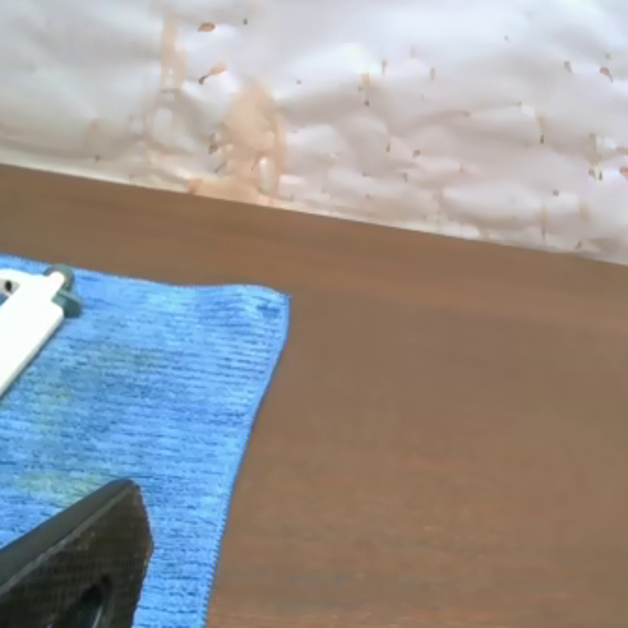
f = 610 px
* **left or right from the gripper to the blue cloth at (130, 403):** Left
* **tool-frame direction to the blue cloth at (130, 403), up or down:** Down
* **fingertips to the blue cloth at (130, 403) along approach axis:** 19.3 cm
